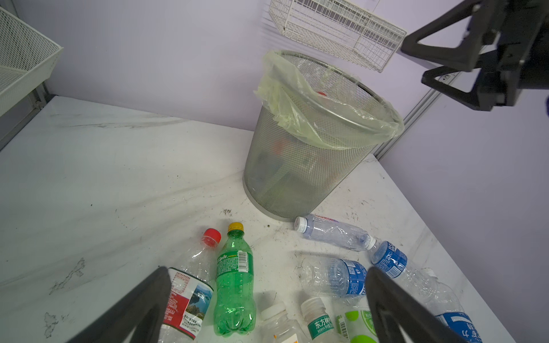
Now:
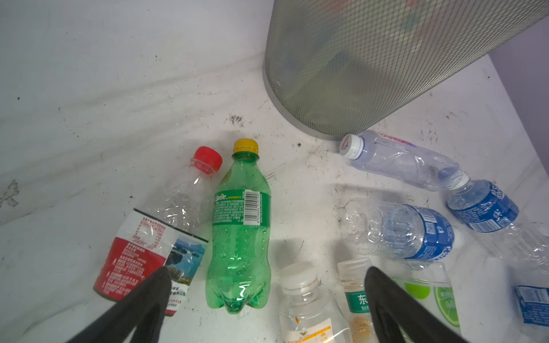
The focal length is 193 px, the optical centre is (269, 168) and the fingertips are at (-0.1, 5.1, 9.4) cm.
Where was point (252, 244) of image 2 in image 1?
[244, 285]
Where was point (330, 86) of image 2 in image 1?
[283, 190]
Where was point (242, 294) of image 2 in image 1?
[238, 322]
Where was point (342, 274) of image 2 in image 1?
[304, 312]
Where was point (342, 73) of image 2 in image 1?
[287, 184]
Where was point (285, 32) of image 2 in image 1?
[256, 163]
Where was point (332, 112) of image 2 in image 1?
[286, 204]
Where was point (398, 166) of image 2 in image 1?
[332, 236]
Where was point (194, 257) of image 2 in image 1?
[206, 299]
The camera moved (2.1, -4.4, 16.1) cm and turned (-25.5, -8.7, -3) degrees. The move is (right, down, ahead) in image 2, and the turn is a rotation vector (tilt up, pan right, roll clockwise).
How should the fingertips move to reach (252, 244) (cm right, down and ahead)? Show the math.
Match in image 1: (244, 285)
Lens distortion: small, but non-square pixels can throw off triangulation
Depth ≈ 18.0 cm
Right of the camera ≈ -1.6 cm
Down from the camera ≈ 6.6 cm
Offset = (right, down, depth) − fingertips = (-1.6, 6.6, 18.0) − (-0.1, 5.1, 9.4) = (-1.5, 1.5, 8.6) cm
Between the fingers? no
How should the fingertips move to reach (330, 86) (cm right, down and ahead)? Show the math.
Match in image 1: (283, 190)
Lens distortion: small, but non-square pixels can throw off triangulation
Depth ≈ 21.2 cm
Right of the camera ≈ 6.8 cm
Down from the camera ≈ -8.5 cm
Offset = (right, down, depth) − fingertips = (6.8, -8.5, 21.2) − (-0.1, 5.1, 9.4) = (6.9, -13.6, 11.8) cm
Between the fingers? no
